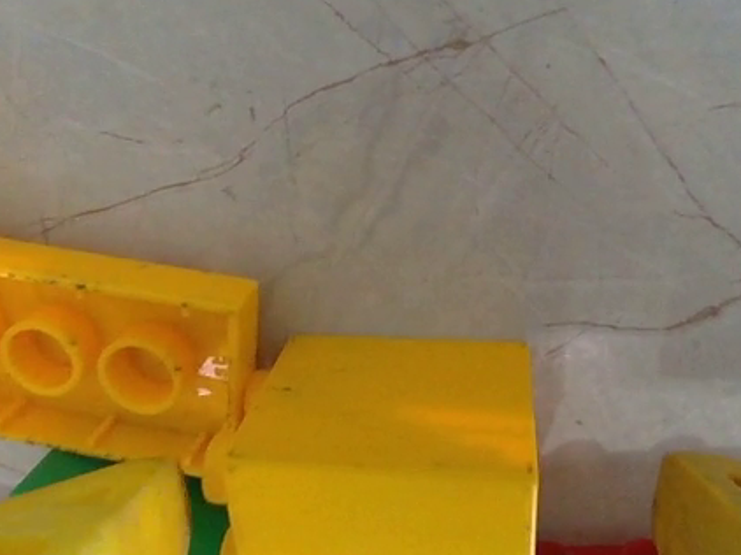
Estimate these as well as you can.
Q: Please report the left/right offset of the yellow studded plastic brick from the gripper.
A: 0.5 centimetres left
